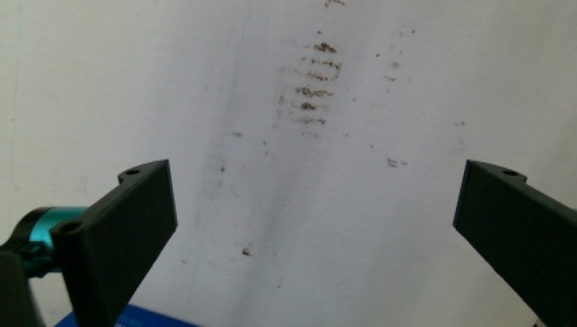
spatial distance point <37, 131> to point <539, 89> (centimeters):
40.6
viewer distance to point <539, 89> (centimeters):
22.0
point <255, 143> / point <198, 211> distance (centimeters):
7.9
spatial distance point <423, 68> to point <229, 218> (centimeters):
19.7
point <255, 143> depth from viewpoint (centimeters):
24.2
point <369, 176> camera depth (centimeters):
24.1
